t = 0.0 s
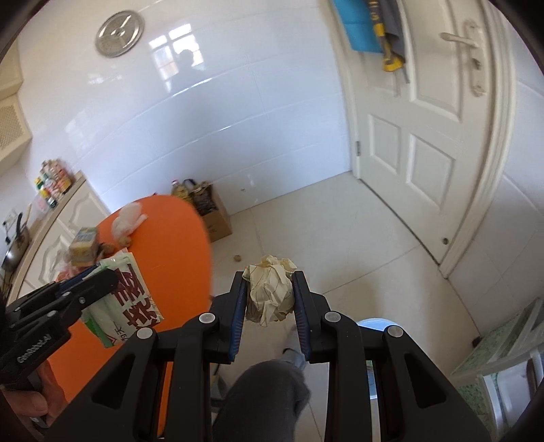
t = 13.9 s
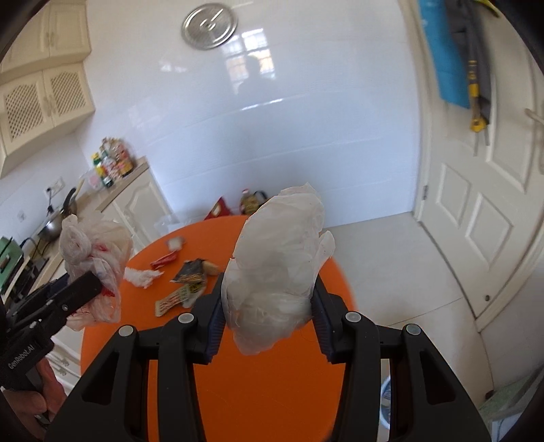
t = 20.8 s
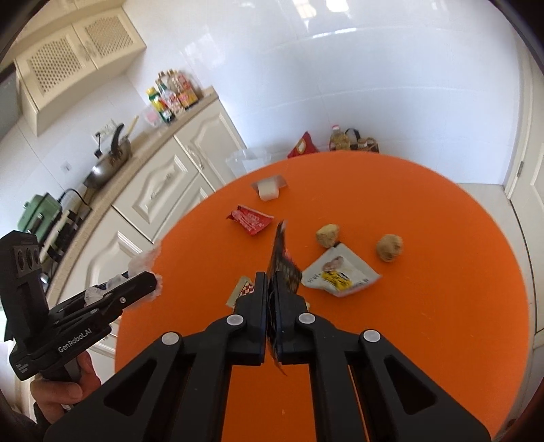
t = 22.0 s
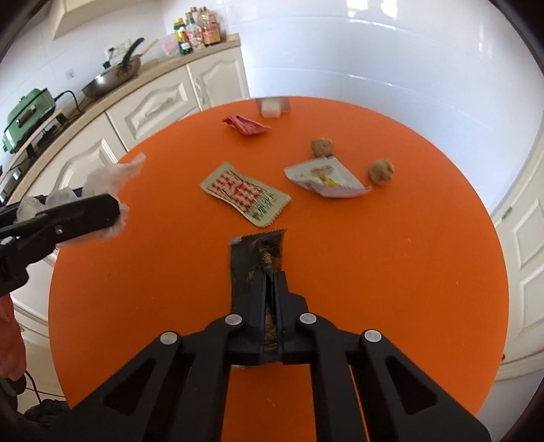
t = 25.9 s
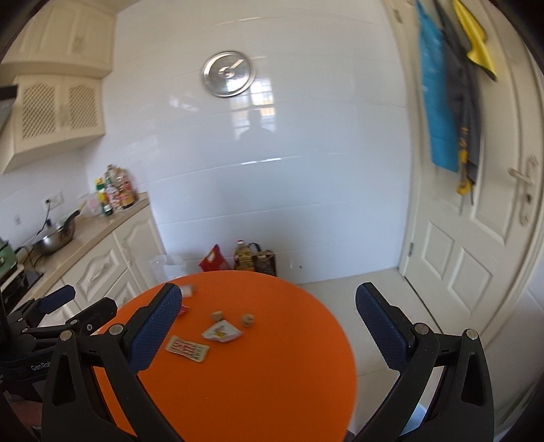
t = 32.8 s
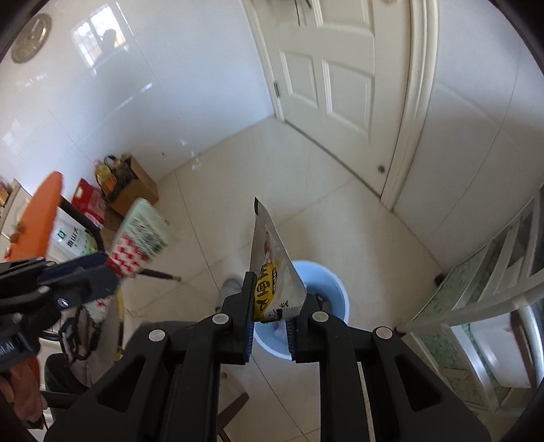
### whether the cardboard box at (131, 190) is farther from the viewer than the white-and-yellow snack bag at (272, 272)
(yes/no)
Yes.

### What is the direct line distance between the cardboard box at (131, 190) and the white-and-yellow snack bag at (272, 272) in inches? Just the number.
48.2

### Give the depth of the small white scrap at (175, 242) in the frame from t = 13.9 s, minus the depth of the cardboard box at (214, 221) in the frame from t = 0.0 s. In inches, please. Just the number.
-30.6

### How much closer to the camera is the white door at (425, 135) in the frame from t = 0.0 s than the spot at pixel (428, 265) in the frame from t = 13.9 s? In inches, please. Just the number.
13.6

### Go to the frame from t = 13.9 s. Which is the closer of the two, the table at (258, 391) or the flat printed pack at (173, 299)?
table

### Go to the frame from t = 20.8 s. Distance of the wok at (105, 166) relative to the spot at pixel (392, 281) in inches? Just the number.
40.4

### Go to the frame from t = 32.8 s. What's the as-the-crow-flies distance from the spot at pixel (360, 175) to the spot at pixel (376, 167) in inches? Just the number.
5.8

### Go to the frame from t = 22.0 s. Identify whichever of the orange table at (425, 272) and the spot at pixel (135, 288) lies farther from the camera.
spot at pixel (135, 288)

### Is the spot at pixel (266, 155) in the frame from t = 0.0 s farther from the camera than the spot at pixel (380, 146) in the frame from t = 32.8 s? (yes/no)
Yes.

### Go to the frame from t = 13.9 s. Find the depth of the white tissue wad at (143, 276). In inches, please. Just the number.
15.6

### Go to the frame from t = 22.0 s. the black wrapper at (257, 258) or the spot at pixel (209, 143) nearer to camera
black wrapper at (257, 258)

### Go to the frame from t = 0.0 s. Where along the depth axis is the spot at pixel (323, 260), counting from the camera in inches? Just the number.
41.1

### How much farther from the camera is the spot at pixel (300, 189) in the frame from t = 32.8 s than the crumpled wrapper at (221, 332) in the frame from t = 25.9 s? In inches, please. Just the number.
24.9

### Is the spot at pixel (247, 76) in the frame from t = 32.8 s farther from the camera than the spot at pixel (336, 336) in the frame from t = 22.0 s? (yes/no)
Yes.

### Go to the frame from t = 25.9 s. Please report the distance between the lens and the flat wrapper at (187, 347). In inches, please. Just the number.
13.2

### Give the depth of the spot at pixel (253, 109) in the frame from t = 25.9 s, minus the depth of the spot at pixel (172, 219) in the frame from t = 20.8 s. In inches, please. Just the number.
8.5

